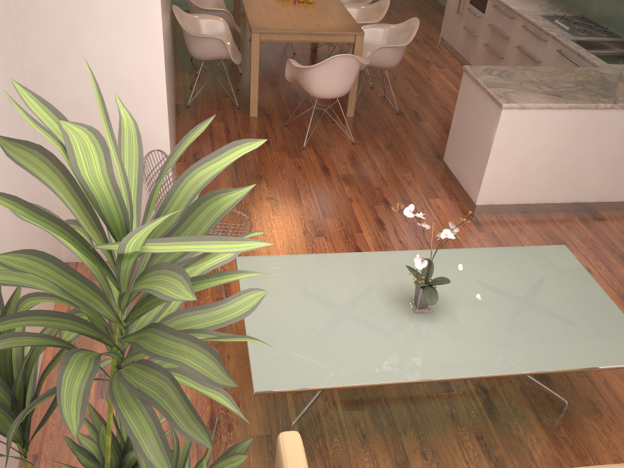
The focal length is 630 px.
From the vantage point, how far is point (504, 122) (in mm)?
4473

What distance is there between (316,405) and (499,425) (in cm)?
94

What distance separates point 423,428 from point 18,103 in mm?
2587

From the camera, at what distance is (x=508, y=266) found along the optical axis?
11.0 feet

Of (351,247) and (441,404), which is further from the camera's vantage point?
(351,247)

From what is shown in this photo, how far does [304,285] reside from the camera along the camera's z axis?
3075mm

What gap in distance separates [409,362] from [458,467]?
2.15ft

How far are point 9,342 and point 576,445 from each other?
110 inches

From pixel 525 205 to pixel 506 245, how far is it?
55cm

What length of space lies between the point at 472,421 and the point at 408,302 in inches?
28.8

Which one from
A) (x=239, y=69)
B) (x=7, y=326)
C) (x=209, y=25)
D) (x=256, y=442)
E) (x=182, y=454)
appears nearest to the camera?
(x=7, y=326)

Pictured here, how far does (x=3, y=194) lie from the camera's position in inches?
40.0

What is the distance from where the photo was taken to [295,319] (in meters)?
2.86

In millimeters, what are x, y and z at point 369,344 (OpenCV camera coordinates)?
(255, 492, 2761)

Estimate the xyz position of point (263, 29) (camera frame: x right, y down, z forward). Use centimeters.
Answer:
(-43, -180, 567)

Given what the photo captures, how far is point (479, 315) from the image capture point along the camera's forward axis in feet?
9.82

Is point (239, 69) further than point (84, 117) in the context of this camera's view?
Yes

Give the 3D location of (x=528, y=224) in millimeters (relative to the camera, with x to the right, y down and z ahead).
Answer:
(1653, -67, 4830)

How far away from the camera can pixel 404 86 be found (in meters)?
7.10

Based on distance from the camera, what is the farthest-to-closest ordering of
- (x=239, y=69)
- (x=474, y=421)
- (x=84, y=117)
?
(x=239, y=69)
(x=84, y=117)
(x=474, y=421)

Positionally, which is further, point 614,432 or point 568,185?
point 568,185

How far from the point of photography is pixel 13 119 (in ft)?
9.90

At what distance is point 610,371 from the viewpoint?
3.55 metres
